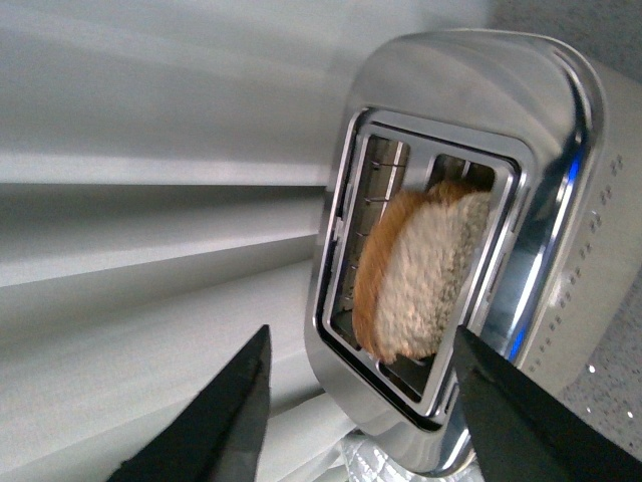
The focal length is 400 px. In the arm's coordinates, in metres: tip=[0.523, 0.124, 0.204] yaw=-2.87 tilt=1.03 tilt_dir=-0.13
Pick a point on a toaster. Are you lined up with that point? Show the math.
Toaster: pixel (542, 200)
Where the gripper would land if lowered vertically: (571, 278)
Gap right in the picture ≈ -0.015 m
Gap up in the picture ≈ 0.030 m
Picture right, in the arm's axes = (cos(yaw), sin(yaw)) = (cos(-2.87), sin(-2.87)) = (-0.963, -0.268)
Picture up, in the arm's axes = (-sin(yaw), cos(yaw)) = (0.268, -0.963)
Move = gap right × picture right + gap up × picture up = -0.015 × (-0.963, -0.268) + 0.030 × (0.268, -0.963) = (0.022, -0.025) m
New position = tip + move = (0.523, 0.124) + (0.022, -0.025) = (0.545, 0.099) m
Distance to move = √(0.022² + (-0.025)²) = 0.033 m
Lined up (within 0.02 m)? 0.033 ≥ 0.02, so no
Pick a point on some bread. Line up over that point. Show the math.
Bread: pixel (420, 272)
Where the gripper would land if lowered vertically: (571, 278)
Gap right in the picture ≈ -0.062 m
Gap up in the picture ≈ -0.009 m
Picture right, in the arm's axes = (cos(yaw), sin(yaw)) = (cos(-2.87), sin(-2.87)) = (-0.963, -0.268)
Picture up, in the arm's axes = (-sin(yaw), cos(yaw)) = (0.268, -0.963)
Move = gap right × picture right + gap up × picture up = -0.062 × (-0.963, -0.268) + (-0.009) × (0.268, -0.963) = (0.057, 0.025) m
New position = tip + move = (0.523, 0.124) + (0.057, 0.025) = (0.580, 0.149) m
Distance to move = √(0.057² + 0.025²) = 0.062 m
Already lined up (within 0.02 m)? 0.062 ≥ 0.02, so no
